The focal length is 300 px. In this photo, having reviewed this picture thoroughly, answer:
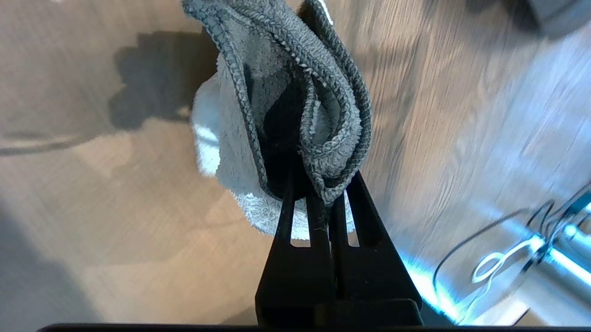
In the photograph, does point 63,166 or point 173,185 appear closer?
point 63,166

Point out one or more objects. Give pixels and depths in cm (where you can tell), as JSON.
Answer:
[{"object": "planks", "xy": [115, 221], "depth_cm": 26.2}, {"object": "folded cloth", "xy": [295, 92]}]

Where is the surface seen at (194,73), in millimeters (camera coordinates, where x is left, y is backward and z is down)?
(77, -227, -72)

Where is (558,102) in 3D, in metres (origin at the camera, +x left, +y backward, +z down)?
(-0.507, -0.579, -0.129)

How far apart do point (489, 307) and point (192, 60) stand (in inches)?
68.26

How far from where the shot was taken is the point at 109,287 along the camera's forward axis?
0.974 ft

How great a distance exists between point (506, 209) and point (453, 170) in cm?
39.9

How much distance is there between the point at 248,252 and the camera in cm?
38.1

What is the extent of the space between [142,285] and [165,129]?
0.186 metres

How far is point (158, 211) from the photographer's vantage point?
0.279 meters

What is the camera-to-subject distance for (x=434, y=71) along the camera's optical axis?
35.5 centimetres

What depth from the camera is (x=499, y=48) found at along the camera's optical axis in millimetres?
392

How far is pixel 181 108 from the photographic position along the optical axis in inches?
9.32

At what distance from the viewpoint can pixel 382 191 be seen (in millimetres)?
450

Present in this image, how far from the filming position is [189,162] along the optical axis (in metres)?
0.267

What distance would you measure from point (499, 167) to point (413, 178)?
27.3 cm

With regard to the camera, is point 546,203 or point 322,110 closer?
point 322,110

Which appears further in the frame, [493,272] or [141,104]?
[493,272]
